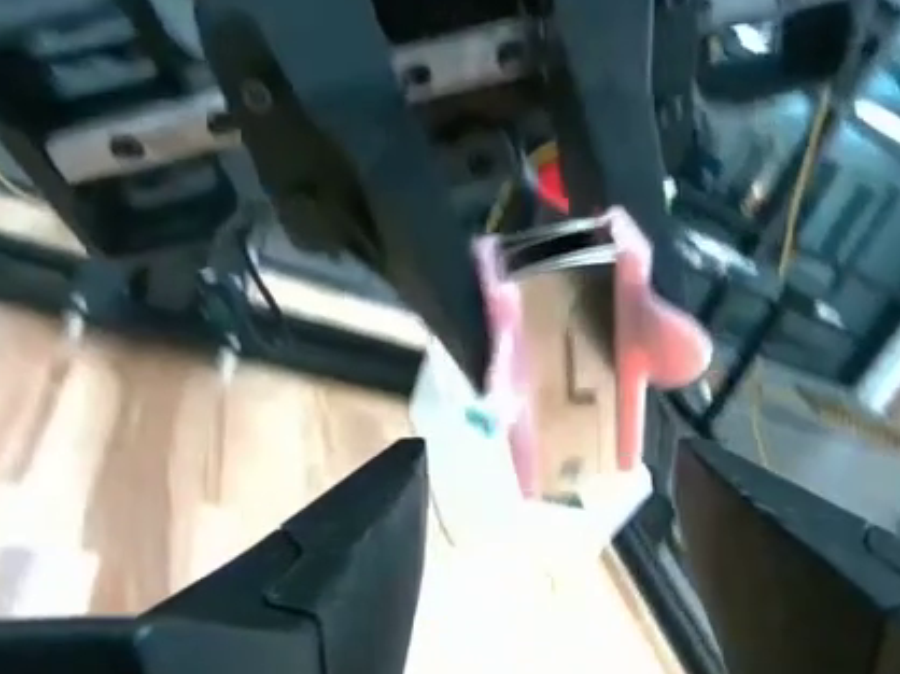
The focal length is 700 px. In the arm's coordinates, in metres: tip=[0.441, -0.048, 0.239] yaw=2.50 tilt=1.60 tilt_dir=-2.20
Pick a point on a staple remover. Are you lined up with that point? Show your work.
Staple remover: at (571, 356)
Spot straight below the gripper: (564, 462)
Gap right in the picture ≈ -0.009 m
Gap up in the picture ≈ -0.010 m (measured in the arm's xy plane; from this camera angle, the point appears above the landing spot)
Picture right, in the arm's axes = (cos(yaw), sin(yaw)) = (cos(2.50), sin(2.50)) = (-0.801, 0.598)
Picture up, in the arm's axes = (-sin(yaw), cos(yaw)) = (-0.598, -0.801)
Move = gap right × picture right + gap up × picture up = -0.009 × (-0.801, 0.598) + (-0.010) × (-0.598, -0.801) = (0.013, 0.003) m
Target = tip + move = (0.441, -0.048) + (0.013, 0.003) = (0.454, -0.045) m
Distance to move = √(0.013² + 0.003²) = 0.013 m
Lined up (within 0.02 m)? 0.013 < 0.02, so yes
